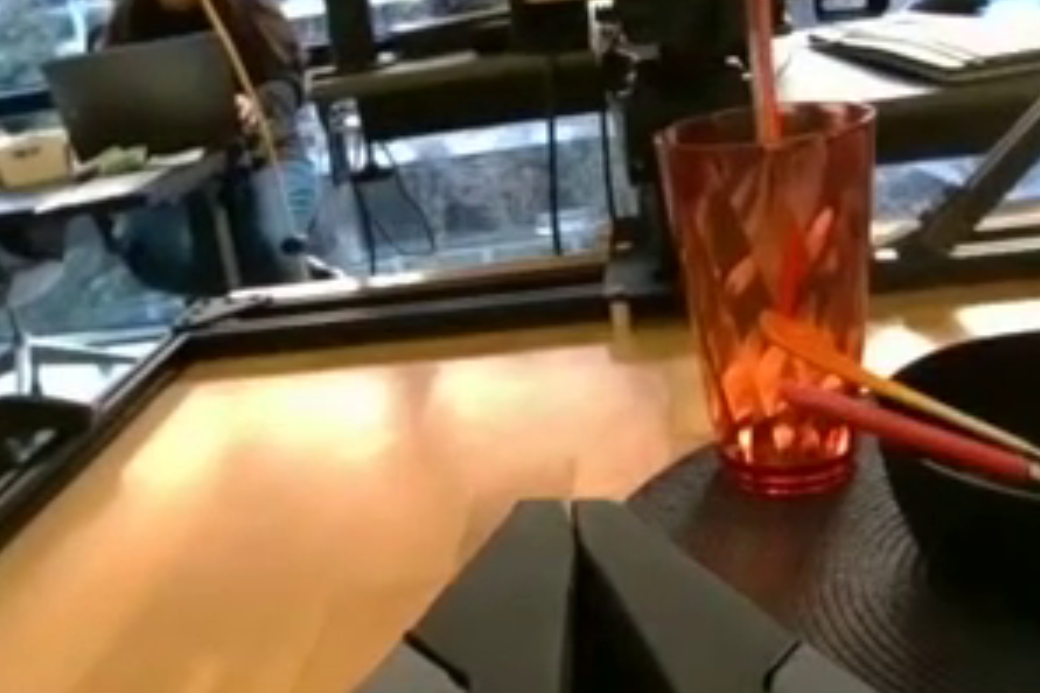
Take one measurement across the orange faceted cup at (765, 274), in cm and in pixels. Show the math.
Actual size ≈ 15.5 cm
Edges: (765, 148), (765, 495)
Size in the image = 495 - 148 = 347 px
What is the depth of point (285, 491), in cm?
58.5
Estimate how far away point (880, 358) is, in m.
0.636
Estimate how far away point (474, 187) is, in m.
2.970
